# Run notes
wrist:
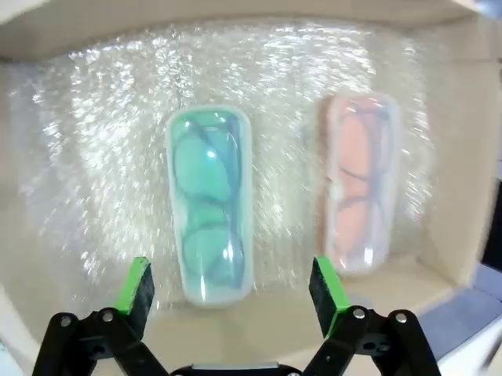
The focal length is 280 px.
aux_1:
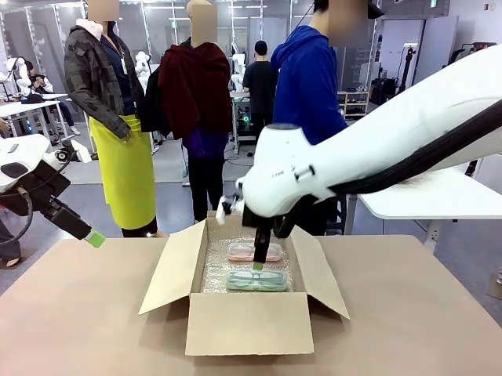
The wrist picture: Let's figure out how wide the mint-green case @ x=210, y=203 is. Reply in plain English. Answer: That'd be about 6.3 cm.
